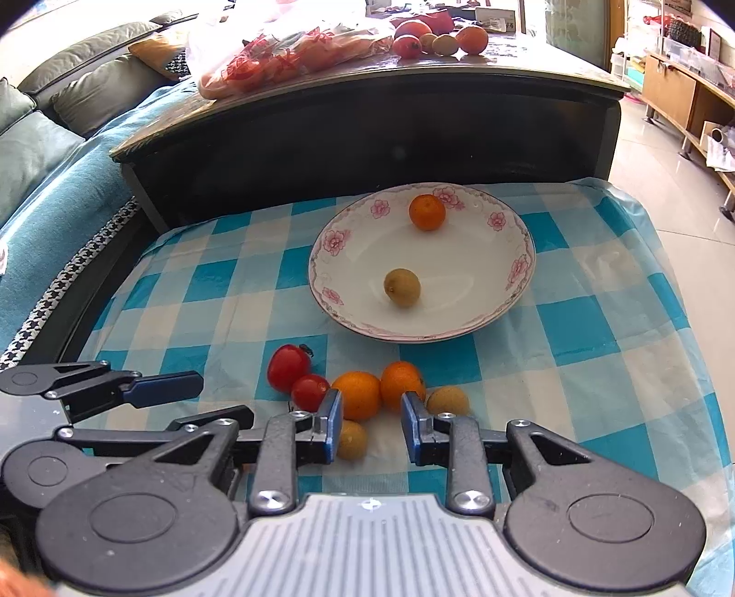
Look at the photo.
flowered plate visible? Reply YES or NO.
YES

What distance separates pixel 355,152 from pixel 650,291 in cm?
Approximately 31.1 centimetres.

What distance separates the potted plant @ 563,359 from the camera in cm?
The camera can't see the potted plant from here.

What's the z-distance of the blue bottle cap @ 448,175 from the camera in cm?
I don't see any blue bottle cap in this image.

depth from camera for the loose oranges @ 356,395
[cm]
I'd estimate 20.5 centimetres.

